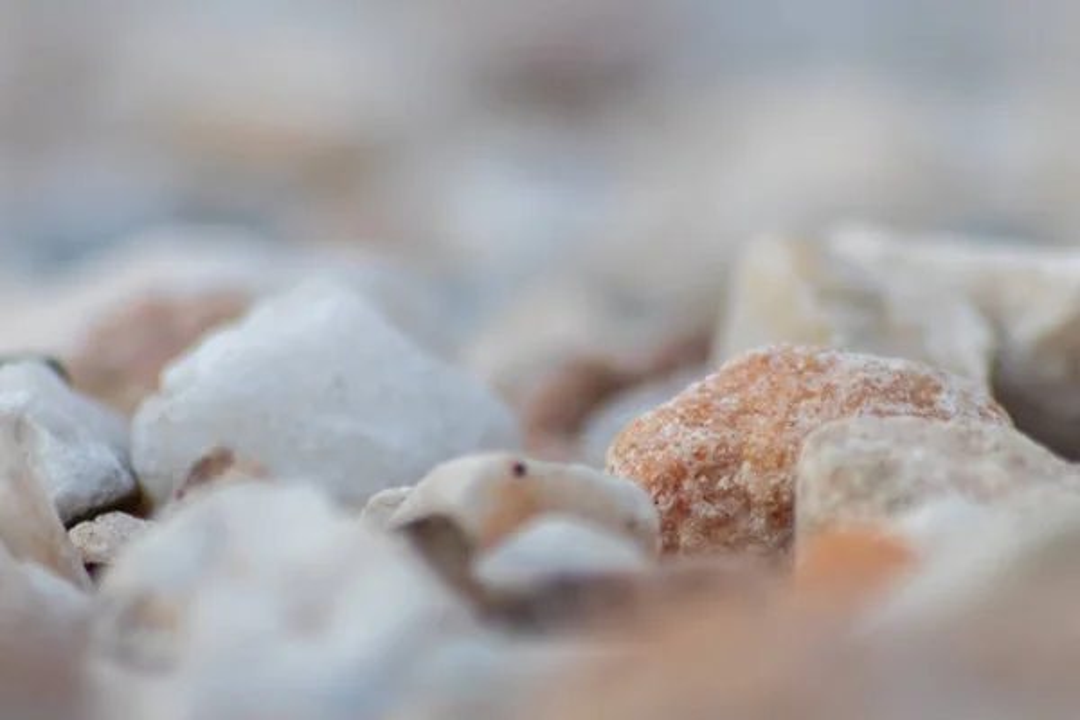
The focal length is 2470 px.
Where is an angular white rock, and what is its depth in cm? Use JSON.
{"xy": [317, 400], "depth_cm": 16.9}
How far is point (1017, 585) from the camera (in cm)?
11.6
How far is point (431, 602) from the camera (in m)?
0.114
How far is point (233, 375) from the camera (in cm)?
16.8
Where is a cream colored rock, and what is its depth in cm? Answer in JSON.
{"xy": [846, 312], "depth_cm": 19.0}
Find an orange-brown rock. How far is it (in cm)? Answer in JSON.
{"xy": [765, 436], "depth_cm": 14.8}
